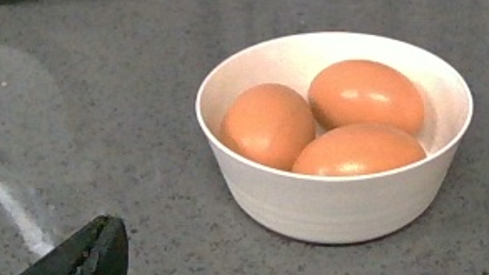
**I want to know how far the egg located at (354, 149) is from the bowl located at (302, 207). A rough figure will do.**
30 millimetres

**narrower than 80 millimetres, the bowl? Yes or no?**
No

**What's the distance to the bowl from the camera position? A rough figure will do.**
251 millimetres

